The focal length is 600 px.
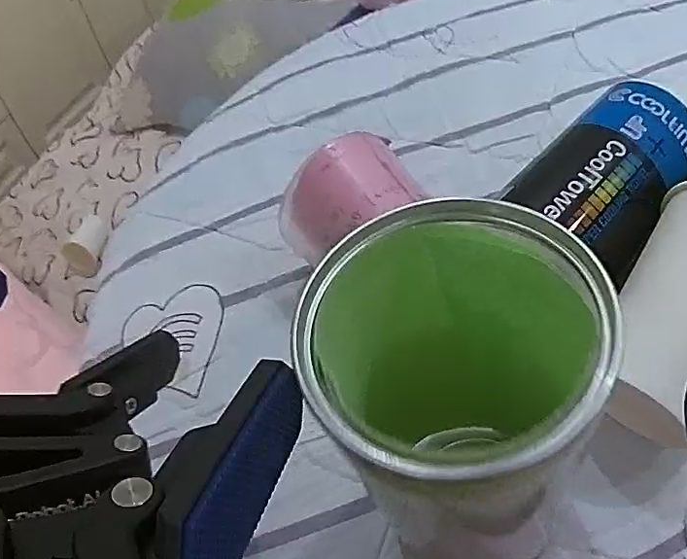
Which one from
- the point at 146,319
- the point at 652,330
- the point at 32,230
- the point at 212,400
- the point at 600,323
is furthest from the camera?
the point at 32,230

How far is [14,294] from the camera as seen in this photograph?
79.8 cm

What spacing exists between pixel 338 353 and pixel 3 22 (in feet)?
6.218

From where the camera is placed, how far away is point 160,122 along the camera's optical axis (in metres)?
1.263

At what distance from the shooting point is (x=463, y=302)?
0.153 metres

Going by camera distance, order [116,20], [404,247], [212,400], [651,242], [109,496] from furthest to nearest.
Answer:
[116,20] → [212,400] → [651,242] → [404,247] → [109,496]

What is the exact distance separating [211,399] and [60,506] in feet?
0.545

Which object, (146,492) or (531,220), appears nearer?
(146,492)

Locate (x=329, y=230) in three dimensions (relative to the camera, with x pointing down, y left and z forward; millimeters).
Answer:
(-21, 6, 263)

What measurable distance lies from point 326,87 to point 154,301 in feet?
0.651

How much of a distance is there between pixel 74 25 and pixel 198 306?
1.820 m

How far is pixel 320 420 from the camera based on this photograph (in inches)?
4.56

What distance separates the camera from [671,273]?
0.633ft

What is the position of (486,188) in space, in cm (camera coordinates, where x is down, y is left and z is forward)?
(-5.0, -7.8, 32.1)

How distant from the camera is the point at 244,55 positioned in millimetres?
1115

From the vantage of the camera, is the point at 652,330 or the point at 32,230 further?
the point at 32,230

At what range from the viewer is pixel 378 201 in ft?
0.833

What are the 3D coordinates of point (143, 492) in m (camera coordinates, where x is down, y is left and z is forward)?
(0.033, 0.032, 0.085)

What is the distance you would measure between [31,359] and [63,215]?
0.622 metres

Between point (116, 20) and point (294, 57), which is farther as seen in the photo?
point (116, 20)

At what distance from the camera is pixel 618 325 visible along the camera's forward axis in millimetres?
111

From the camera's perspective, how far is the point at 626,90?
0.834ft
